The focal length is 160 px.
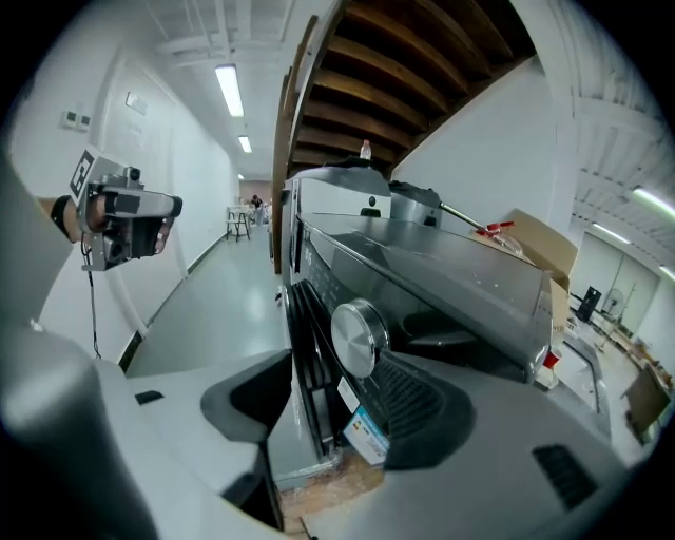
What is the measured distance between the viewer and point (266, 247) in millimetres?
2820

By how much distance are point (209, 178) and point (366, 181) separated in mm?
2997

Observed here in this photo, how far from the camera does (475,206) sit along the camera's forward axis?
1.011 metres

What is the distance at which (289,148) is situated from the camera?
124.9 cm

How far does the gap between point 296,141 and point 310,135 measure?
5.33 inches

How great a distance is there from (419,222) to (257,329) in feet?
4.749

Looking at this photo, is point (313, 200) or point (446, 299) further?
point (313, 200)

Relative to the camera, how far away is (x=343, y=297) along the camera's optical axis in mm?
144

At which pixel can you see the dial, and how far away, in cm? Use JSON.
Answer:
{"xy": [358, 338], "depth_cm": 12.0}

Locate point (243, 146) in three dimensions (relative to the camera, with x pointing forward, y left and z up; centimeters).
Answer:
(262.8, 206.3, 277.0)

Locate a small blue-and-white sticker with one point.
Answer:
[366,434]

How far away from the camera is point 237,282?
64.64 inches

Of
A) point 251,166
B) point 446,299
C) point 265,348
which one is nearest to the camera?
point 446,299

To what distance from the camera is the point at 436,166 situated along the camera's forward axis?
3.992 ft

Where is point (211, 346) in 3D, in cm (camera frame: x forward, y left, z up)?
(85.0, 84.8, -49.4)

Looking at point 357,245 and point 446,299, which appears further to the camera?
point 357,245

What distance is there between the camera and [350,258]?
0.444ft

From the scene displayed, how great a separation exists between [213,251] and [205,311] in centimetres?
181.8

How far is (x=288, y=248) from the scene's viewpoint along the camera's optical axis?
100.6 centimetres
